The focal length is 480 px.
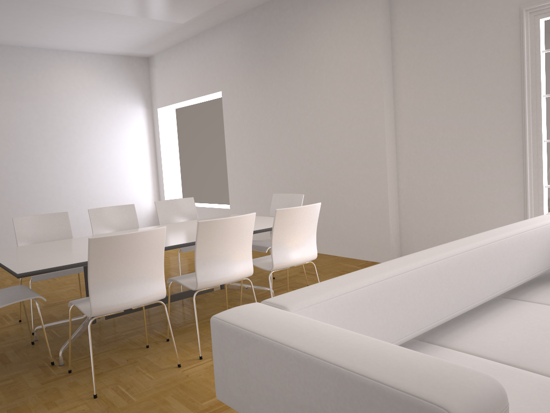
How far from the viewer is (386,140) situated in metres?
5.40

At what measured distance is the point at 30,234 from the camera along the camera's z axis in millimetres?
4284

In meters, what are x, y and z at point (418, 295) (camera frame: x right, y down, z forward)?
(0.54, 0.37, 1.80)

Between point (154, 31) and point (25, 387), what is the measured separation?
20.6ft

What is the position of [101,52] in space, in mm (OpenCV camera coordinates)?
(-3260, -2708, 8962)

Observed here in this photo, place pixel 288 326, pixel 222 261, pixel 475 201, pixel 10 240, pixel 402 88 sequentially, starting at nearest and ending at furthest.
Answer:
pixel 288 326 → pixel 222 261 → pixel 475 201 → pixel 402 88 → pixel 10 240

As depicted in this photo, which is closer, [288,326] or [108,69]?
[288,326]

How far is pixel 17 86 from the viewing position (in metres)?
8.15

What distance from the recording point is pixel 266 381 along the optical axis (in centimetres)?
121

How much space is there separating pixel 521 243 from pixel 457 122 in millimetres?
2769

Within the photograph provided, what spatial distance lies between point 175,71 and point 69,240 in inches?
217

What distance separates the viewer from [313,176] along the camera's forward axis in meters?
6.33

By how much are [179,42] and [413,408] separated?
8611 mm

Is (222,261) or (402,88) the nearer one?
(222,261)

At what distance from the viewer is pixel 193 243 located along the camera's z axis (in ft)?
11.6

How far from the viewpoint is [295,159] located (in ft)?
21.6

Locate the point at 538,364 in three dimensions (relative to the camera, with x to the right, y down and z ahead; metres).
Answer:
(0.92, 0.59, 1.66)

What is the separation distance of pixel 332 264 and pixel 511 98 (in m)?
2.61

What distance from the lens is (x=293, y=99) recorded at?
648cm

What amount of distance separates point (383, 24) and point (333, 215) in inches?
92.5

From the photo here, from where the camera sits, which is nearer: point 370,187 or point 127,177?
point 370,187

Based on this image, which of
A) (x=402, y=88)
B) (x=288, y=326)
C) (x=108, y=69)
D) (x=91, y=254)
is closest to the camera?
(x=288, y=326)

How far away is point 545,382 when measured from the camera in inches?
60.6
